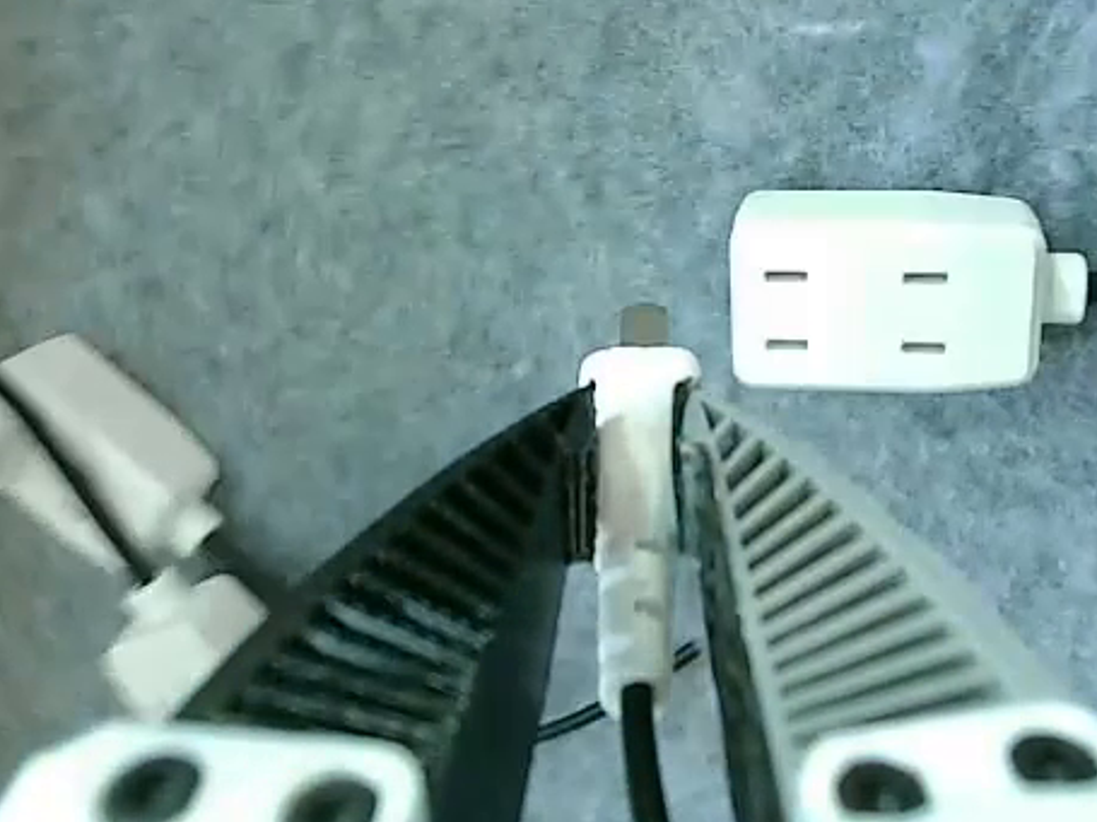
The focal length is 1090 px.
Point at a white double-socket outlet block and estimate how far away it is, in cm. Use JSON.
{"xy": [886, 292], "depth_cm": 17.4}
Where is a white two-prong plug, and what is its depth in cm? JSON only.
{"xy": [632, 514], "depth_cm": 13.2}
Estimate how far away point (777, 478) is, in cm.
11.2
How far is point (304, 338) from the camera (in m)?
0.238
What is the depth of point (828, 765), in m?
0.074
